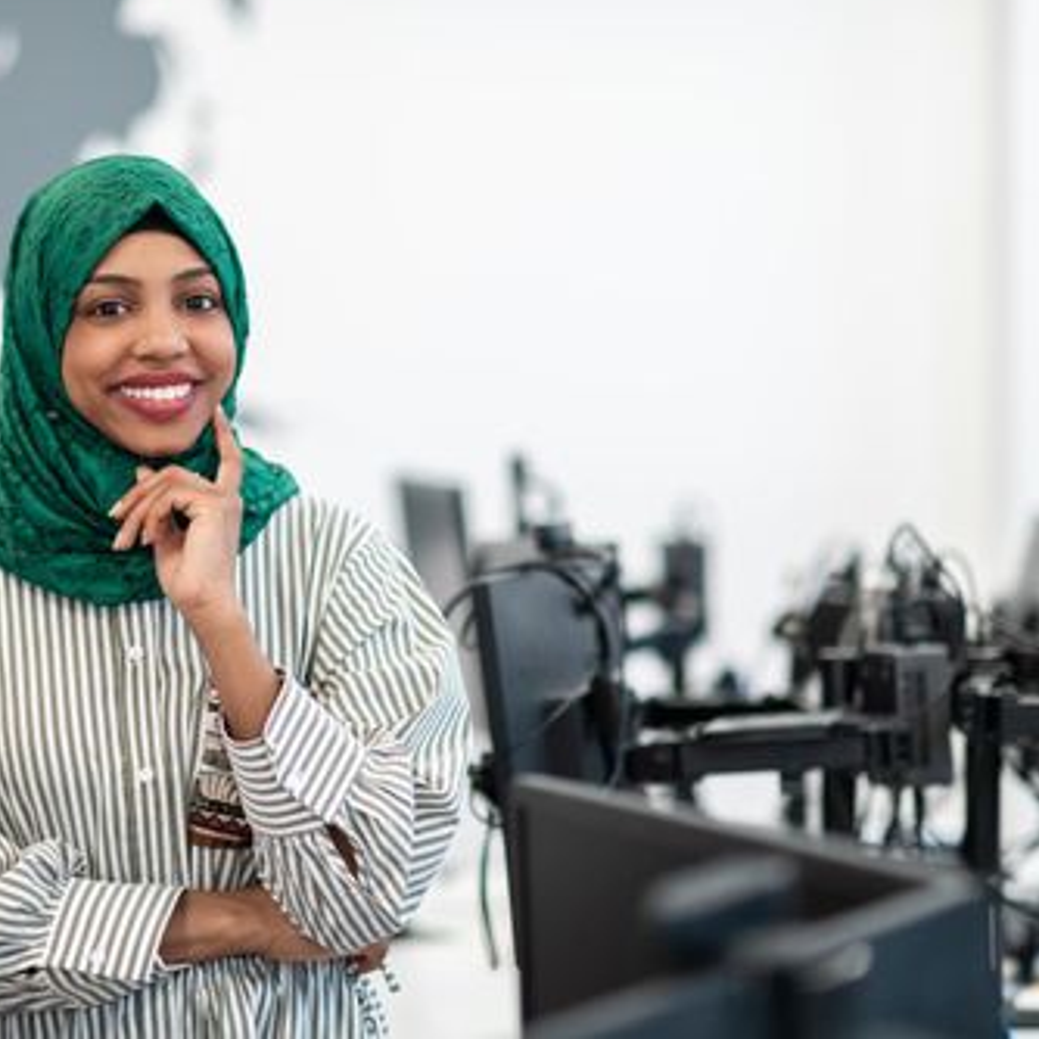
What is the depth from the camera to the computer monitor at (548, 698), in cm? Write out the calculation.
Edge pixels: (540, 562), (560, 777)
Physical size across the view ≈ 26.3 cm
Apparent size = √((560 − 540)² + (777 − 562)²) = 216 px
Focal length ≈ 2130 px
Depth = focal length × physical size / apparent size = 2130 × 26.3 / 216 = 259.3 cm
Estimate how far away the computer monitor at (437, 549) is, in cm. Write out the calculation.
Edge pixels: (427, 480), (445, 606)
Physical size across the view ≈ 22.1 cm
Apparent size = √((445 − 427)² + (606 − 480)²) = 127 px
Depth = focal length × physical size / apparent size = 2130 × 22.1 / 127 = 370.7 cm
